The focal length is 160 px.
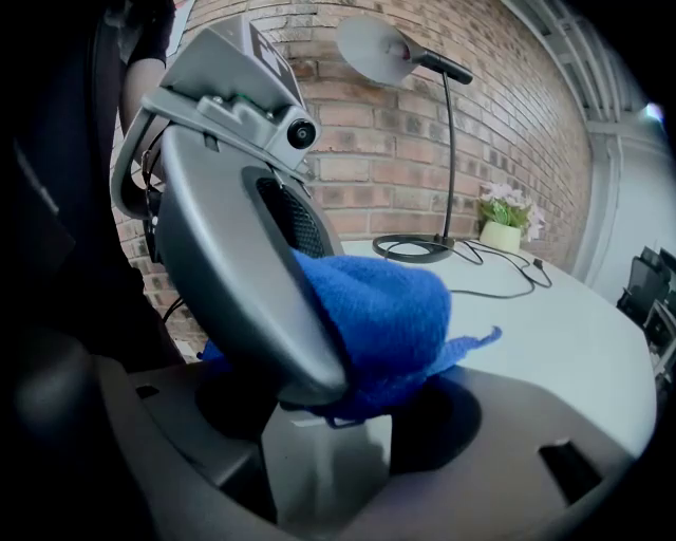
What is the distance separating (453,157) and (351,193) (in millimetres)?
243

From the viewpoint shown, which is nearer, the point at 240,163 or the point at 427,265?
the point at 240,163

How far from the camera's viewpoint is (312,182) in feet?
1.04

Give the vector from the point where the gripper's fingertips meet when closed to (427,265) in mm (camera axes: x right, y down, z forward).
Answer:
(162, -57, 146)

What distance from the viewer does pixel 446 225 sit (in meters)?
0.33

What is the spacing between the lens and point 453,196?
1.204 feet

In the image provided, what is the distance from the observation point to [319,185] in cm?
32.1

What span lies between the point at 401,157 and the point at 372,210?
0.15 metres

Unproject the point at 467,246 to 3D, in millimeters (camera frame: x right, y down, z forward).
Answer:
(344, -56, 349)

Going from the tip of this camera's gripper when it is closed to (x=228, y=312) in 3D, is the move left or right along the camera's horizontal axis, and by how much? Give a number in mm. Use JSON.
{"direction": "left", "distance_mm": 19}

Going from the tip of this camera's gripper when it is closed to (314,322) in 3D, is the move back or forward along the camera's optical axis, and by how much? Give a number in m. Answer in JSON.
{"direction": "back", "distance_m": 0.065}

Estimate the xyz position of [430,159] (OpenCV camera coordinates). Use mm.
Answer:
(233, -272, 318)

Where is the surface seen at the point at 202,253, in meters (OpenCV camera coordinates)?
(-0.032, -0.003, 0.031)

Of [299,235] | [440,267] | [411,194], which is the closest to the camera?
[299,235]

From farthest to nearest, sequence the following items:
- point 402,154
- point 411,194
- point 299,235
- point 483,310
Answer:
point 411,194, point 402,154, point 483,310, point 299,235

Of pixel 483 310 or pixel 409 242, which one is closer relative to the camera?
pixel 483 310

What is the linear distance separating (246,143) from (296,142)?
0.04m

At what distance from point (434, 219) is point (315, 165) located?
0.34 m

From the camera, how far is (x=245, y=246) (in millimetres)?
37

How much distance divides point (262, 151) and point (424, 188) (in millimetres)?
402

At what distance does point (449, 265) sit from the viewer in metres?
0.25

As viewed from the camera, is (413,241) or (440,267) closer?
(440,267)

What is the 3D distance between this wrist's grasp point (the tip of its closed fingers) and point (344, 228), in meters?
0.30

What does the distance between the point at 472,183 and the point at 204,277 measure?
0.60 metres

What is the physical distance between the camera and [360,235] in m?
0.38

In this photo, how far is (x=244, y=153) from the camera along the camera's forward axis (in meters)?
0.07

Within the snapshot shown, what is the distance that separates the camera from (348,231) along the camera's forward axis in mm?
376
